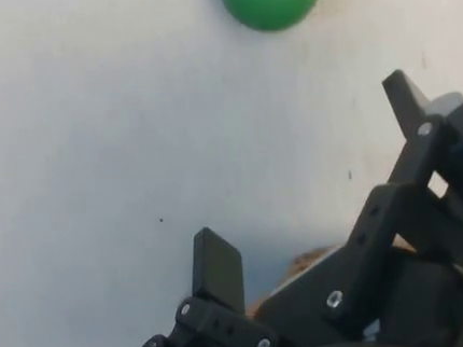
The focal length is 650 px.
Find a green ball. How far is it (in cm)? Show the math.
Pixel: (263, 10)
Endpoints: (228, 10), (309, 10)
Apparent span = 309 - 228 = 81 px
Physical span: about 3.4 cm
Depth = focal length * physical span / apparent span = 650 * 3.4 / 81 = 27.3 cm
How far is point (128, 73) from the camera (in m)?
0.335
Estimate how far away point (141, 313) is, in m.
0.443
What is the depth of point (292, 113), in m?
0.340
